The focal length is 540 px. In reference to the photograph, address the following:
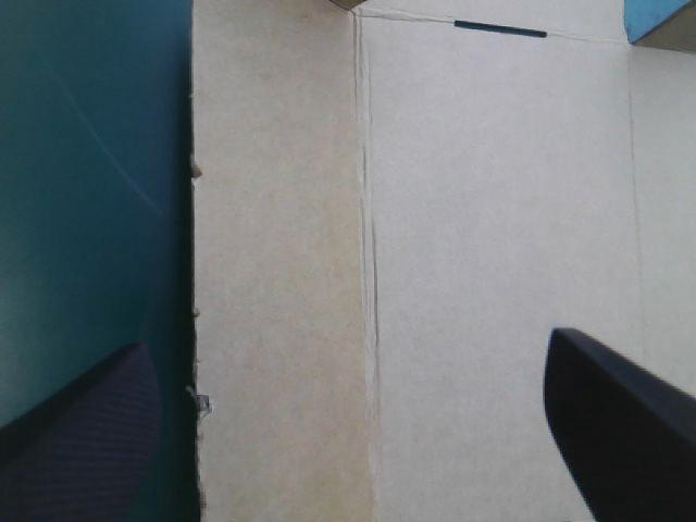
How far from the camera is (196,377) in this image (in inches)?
7.53

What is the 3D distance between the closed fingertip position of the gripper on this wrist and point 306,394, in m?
0.12

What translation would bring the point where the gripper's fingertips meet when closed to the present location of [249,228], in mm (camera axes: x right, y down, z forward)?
(-39, -34, 94)

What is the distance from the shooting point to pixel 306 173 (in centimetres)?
24.1

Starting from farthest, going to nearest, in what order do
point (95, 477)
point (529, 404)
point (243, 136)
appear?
point (529, 404) → point (243, 136) → point (95, 477)

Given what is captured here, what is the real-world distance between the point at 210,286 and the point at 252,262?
0.072ft

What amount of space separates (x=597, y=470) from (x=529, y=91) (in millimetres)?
247

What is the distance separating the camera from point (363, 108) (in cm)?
27.4

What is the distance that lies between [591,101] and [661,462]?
0.921 feet

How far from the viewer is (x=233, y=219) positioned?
20.8 centimetres

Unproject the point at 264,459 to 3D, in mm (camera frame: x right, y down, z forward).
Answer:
(-31, 87, 209)

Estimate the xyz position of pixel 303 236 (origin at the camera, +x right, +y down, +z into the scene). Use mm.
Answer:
(-18, 1, 237)

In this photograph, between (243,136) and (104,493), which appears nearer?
(104,493)

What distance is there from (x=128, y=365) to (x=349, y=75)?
20.0 centimetres

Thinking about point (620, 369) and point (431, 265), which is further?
point (431, 265)

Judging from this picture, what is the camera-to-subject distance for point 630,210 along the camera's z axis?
32.4 centimetres

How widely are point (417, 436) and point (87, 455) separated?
211 mm

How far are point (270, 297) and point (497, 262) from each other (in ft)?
0.45

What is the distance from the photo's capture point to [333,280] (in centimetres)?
25.0

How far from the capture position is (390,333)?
0.897 feet

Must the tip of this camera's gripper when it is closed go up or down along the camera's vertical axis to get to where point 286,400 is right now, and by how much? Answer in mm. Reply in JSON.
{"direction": "down", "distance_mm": 37}

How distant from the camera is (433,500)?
0.906ft

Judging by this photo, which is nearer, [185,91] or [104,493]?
[104,493]

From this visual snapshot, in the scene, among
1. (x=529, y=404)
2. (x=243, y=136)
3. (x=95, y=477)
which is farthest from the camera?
(x=529, y=404)

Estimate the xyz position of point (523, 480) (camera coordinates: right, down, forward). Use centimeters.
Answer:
(9.7, 13.3, 29.3)

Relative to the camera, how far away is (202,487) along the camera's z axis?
0.618ft

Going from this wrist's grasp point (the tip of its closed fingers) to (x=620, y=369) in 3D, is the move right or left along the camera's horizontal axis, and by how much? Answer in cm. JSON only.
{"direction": "right", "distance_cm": 4.7}
